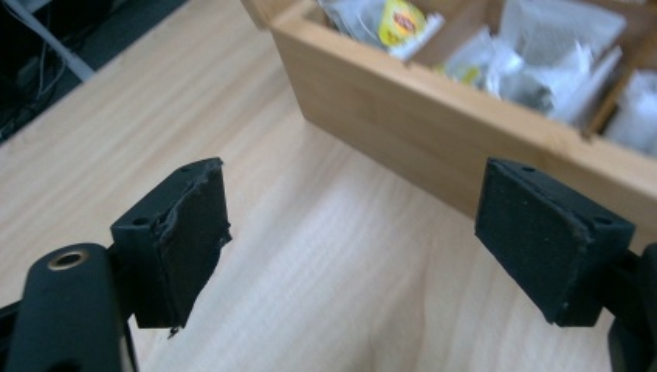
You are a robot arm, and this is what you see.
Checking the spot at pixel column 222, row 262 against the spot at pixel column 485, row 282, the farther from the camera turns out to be the spot at pixel column 222, row 262.
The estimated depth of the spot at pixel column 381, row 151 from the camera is 193 millimetres.
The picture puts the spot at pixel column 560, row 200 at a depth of 61 millimetres.
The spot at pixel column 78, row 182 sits 250 millimetres from the camera.
